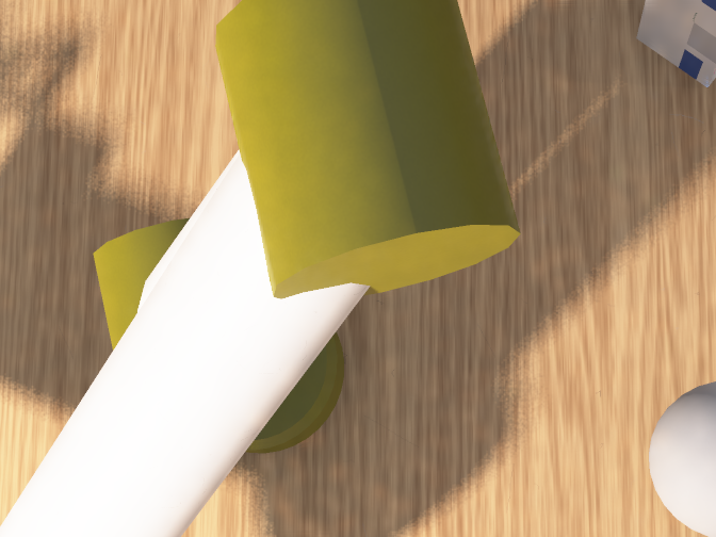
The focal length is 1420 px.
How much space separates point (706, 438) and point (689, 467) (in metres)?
0.01

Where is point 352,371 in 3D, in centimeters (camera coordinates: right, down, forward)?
(-0.3, 4.8, 66.2)

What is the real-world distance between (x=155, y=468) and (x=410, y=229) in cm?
11.3

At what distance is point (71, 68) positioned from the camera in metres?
0.70

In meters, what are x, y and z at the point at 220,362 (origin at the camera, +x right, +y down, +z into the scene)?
(-0.035, 0.024, 0.355)

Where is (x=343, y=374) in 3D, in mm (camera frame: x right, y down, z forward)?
(-7, 49, 656)

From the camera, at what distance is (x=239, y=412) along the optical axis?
14.41 inches

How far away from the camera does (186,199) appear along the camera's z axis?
68.6 centimetres

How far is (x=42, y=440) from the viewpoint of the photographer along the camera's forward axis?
2.206 feet

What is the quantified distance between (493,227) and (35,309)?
1.346 feet

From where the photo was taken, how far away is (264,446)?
0.63 metres

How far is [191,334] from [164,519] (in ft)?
0.21

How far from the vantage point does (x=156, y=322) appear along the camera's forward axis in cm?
36.3

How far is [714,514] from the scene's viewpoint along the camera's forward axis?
0.58 meters

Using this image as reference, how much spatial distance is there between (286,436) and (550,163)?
17.9 cm

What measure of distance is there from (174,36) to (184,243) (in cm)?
36.0

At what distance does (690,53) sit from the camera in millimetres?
643

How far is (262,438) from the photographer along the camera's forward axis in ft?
2.05
